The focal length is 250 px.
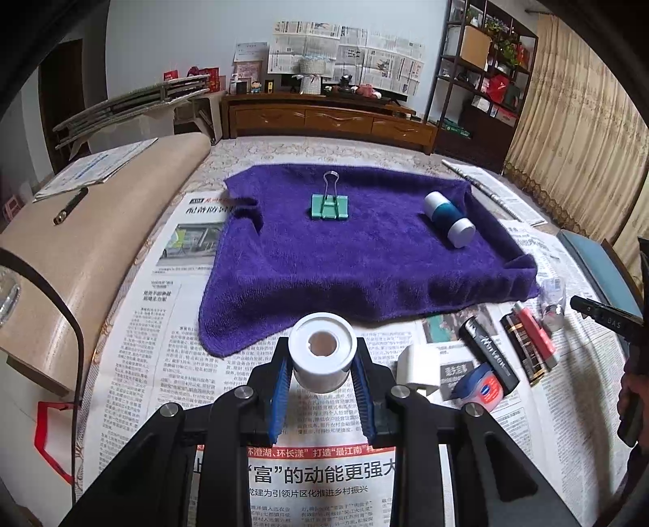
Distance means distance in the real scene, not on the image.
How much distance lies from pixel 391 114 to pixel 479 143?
41.54 inches

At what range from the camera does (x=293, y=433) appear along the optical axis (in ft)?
0.440

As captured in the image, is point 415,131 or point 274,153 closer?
point 274,153

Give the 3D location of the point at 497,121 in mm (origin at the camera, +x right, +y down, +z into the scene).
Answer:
(1825, -1664, 1669)

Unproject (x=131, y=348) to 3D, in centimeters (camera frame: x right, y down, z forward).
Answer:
(-15.1, 5.3, 15.2)

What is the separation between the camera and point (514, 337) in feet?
0.617

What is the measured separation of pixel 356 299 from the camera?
0.179 meters

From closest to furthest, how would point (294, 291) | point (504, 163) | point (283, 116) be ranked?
point (294, 291) → point (283, 116) → point (504, 163)

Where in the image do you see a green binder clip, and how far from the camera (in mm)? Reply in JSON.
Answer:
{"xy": [329, 205], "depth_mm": 273}

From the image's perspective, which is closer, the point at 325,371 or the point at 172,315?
the point at 325,371

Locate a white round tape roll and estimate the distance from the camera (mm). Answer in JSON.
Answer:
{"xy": [322, 357], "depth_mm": 98}

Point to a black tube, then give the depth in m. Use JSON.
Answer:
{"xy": [488, 359], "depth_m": 0.169}

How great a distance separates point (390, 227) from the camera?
27.9cm

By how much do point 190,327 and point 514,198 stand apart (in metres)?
0.711

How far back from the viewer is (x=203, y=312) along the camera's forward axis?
165 mm

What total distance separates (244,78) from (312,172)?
207.1 centimetres

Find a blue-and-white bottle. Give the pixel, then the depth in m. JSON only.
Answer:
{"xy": [448, 218], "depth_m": 0.265}

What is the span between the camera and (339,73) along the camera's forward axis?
1510mm

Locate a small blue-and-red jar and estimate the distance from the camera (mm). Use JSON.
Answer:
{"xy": [479, 387], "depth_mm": 142}

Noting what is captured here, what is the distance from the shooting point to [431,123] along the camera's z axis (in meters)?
1.827

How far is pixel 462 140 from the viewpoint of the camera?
1.889m

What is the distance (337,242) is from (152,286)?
0.189 meters

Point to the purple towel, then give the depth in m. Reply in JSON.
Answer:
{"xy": [365, 260], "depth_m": 0.238}
